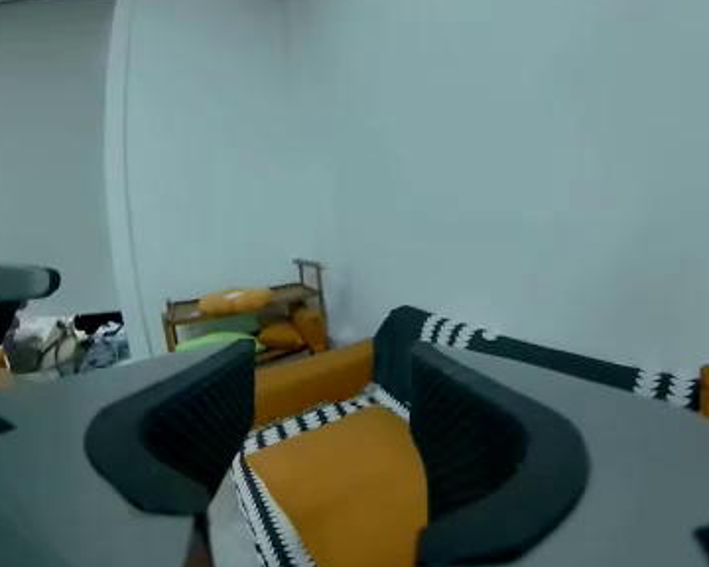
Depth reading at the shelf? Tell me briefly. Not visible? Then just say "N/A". The camera sees the shelf at a depth of 113.3cm.
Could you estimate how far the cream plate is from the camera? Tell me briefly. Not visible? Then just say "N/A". N/A
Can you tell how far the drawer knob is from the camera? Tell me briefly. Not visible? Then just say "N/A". N/A
